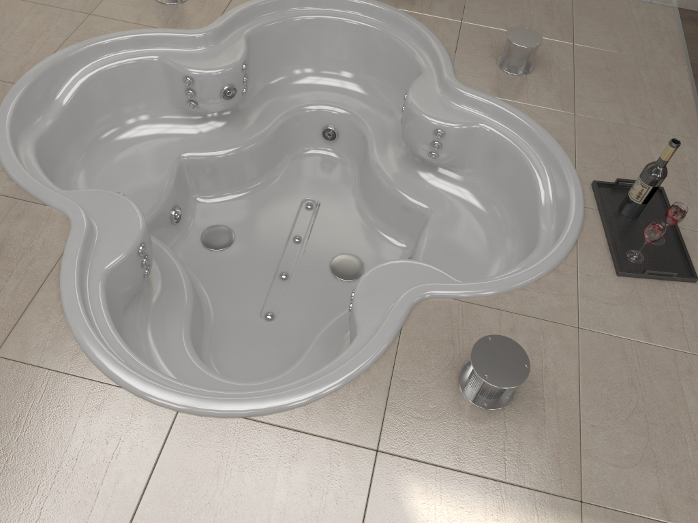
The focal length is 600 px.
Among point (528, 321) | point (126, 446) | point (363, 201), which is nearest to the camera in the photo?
point (126, 446)

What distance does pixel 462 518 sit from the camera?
1.39 metres

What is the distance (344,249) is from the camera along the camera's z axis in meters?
2.67

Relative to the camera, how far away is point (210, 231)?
266cm

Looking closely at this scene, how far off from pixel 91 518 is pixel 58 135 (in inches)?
60.9

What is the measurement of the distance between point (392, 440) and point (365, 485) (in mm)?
131

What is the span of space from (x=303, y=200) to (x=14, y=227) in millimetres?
1309

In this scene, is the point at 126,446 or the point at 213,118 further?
the point at 213,118

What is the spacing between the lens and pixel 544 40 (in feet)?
8.70

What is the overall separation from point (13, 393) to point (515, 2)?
2.60 meters

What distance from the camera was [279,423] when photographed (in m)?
1.50

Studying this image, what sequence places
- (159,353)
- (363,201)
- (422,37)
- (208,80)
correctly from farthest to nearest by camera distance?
1. (363,201)
2. (422,37)
3. (208,80)
4. (159,353)

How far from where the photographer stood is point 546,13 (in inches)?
110

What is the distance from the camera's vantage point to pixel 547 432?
60.7 inches

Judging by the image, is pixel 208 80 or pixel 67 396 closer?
pixel 67 396

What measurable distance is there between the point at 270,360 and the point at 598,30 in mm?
2066

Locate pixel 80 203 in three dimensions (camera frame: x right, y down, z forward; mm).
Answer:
(-860, -186, 1932)

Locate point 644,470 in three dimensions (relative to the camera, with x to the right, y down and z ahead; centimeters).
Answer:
(73, 52, 150)

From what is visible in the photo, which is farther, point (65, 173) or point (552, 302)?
point (65, 173)

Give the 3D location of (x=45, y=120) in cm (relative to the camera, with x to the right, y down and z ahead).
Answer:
(-113, -53, 226)

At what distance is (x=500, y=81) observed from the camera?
2.44 metres

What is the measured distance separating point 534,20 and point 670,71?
62 cm

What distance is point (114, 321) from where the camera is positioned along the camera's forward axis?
71.0 inches
